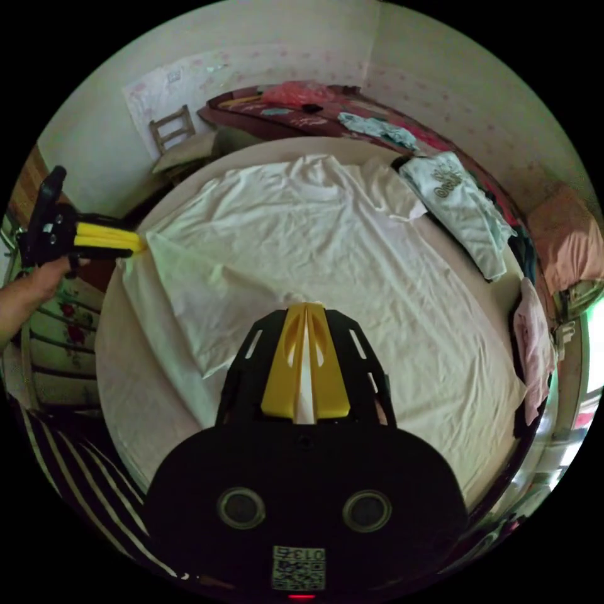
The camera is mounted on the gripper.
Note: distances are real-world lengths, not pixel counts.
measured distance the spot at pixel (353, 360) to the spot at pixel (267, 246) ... 0.207 m
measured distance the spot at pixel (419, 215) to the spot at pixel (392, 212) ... 0.056 m
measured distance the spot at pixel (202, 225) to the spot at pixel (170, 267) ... 0.084 m
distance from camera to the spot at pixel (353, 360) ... 0.077 m
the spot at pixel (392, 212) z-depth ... 0.275 m
